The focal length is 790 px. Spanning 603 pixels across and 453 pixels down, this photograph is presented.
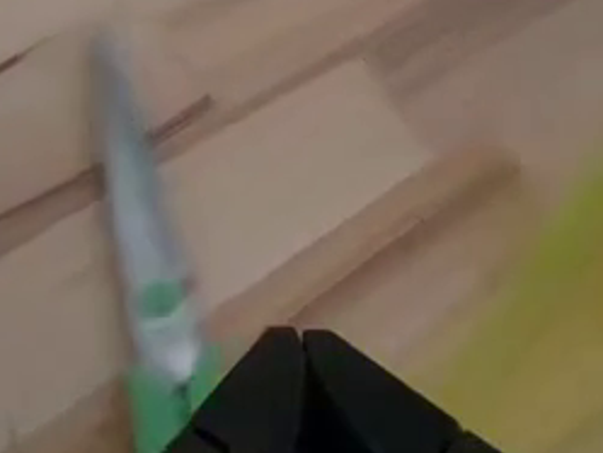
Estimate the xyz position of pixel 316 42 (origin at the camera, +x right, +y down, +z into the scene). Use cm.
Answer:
(0.4, -5.8, 25.1)

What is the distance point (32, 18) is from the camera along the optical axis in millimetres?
224

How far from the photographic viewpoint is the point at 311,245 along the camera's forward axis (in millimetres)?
236

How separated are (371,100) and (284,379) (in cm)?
17.8

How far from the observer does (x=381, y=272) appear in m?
0.24

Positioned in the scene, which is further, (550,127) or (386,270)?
(550,127)

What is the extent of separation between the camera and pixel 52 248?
0.695ft

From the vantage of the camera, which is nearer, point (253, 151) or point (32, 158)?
point (32, 158)

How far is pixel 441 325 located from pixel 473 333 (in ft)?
0.04

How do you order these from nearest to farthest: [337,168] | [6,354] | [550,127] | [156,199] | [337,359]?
1. [337,359]
2. [6,354]
3. [156,199]
4. [337,168]
5. [550,127]

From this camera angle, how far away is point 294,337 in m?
0.10

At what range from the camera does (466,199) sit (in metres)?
0.26

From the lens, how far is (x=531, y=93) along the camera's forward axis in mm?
272

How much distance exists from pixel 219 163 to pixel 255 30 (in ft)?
0.15

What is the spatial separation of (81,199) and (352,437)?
160 millimetres

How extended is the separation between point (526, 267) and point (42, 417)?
0.15m

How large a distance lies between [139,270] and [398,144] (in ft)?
0.30

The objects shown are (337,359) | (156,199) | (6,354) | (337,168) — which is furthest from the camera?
(337,168)

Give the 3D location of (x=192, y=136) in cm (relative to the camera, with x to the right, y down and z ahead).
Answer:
(-3.3, -2.7, 23.1)

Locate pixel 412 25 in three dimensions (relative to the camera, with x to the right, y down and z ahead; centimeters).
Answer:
(3.6, -6.6, 26.3)

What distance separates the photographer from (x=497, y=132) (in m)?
0.27

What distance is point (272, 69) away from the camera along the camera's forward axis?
9.61 inches

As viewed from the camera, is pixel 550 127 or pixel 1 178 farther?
pixel 550 127
